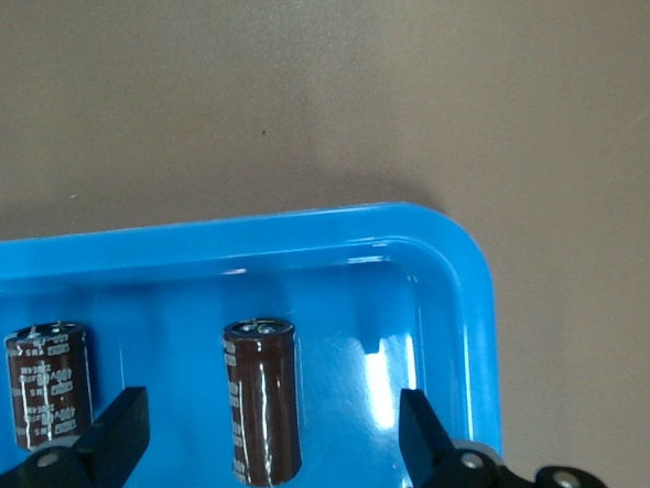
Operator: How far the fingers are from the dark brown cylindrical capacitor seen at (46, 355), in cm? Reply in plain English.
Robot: From the end effector fingertips to the dark brown cylindrical capacitor seen at (46, 355) it is 9 cm.
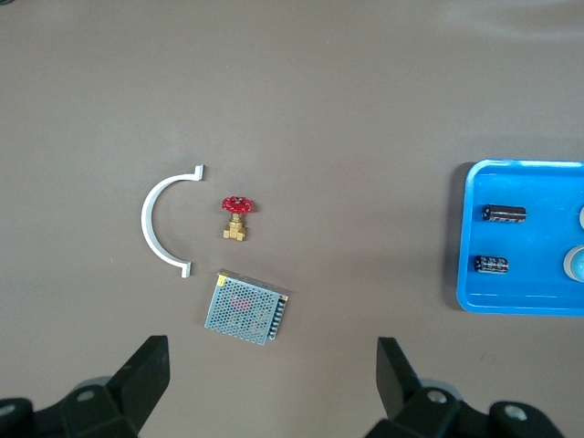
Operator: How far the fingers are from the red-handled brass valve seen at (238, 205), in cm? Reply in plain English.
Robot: From the end effector fingertips to the red-handled brass valve seen at (238, 205) it is 45 cm.
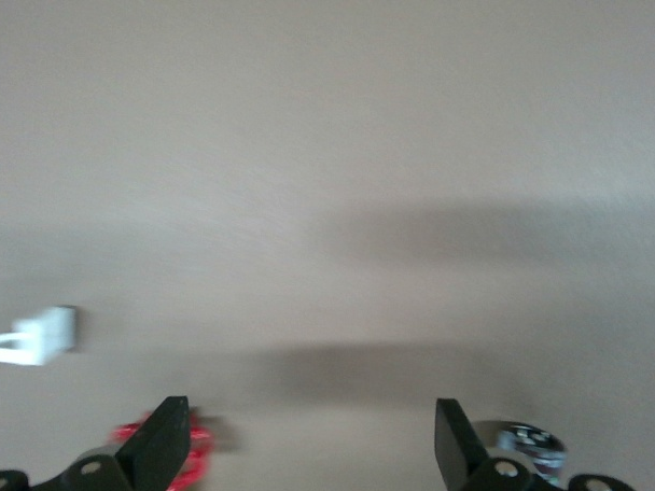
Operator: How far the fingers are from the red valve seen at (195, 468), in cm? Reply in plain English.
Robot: From the end effector fingertips to the red valve seen at (195, 468) it is 9 cm.
